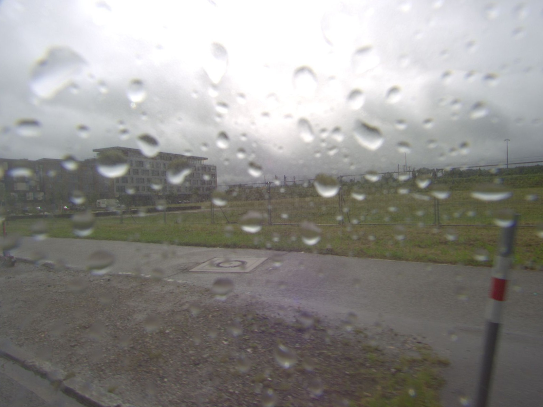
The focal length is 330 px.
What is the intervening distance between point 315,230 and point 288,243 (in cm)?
297

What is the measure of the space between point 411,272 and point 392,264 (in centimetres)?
65

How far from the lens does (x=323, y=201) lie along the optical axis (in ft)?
197

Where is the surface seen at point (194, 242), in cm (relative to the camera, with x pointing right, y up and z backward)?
(-228, -112, -994)

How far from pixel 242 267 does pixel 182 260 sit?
1692 millimetres

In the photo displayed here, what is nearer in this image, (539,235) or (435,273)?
(435,273)

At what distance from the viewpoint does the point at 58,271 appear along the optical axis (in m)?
7.76

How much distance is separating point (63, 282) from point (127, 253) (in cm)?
279

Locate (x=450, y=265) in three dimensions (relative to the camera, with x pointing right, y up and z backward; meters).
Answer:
(3.27, -1.08, -5.98)

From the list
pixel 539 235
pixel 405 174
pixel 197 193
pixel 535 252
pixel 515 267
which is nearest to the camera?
pixel 515 267

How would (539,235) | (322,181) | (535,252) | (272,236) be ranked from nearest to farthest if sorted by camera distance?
(535,252) < (539,235) < (272,236) < (322,181)

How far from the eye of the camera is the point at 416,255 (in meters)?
6.68

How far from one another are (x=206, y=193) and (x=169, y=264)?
10.3 m

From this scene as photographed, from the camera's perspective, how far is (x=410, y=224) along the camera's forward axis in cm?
1307

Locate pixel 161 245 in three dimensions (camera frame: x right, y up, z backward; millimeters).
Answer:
(-3425, -1251, -10412)

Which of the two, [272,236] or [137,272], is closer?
[137,272]

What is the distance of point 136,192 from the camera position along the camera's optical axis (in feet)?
64.6

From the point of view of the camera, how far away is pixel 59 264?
8346mm

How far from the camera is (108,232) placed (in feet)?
46.1

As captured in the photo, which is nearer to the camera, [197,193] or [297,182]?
[297,182]

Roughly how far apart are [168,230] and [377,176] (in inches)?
329

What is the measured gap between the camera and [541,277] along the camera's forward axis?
4988mm

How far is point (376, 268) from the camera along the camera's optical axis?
6.06 m
